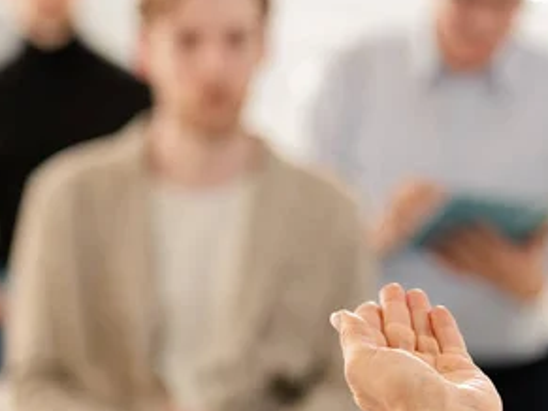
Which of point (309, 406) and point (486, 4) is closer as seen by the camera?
point (309, 406)

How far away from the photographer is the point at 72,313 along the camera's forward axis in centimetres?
328

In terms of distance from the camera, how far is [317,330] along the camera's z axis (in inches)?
129

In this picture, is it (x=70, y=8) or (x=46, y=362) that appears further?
(x=70, y=8)

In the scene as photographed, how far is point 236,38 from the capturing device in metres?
3.37

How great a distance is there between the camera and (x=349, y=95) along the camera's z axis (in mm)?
3886

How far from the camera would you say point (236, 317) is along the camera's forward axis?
324 cm

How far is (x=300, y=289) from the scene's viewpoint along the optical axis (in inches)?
130

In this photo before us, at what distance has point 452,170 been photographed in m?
3.88

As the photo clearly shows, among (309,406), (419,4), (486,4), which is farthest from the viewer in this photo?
(419,4)

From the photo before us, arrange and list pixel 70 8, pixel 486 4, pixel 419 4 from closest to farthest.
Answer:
pixel 486 4 < pixel 70 8 < pixel 419 4

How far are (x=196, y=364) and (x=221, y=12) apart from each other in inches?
17.3

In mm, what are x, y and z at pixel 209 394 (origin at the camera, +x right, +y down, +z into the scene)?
(-77, 227, 3240)

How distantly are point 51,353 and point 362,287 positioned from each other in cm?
39

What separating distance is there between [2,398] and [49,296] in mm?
257

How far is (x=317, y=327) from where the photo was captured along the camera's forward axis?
329 cm

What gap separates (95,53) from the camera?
15.6ft

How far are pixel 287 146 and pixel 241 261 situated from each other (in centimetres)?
322

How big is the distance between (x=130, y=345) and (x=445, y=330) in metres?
1.76

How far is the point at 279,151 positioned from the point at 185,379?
34 cm

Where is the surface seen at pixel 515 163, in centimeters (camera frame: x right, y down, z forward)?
(35, -6, 390)

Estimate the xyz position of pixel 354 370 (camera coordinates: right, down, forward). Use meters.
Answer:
(0.04, 0.09, 1.43)

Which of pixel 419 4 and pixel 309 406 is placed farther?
pixel 419 4
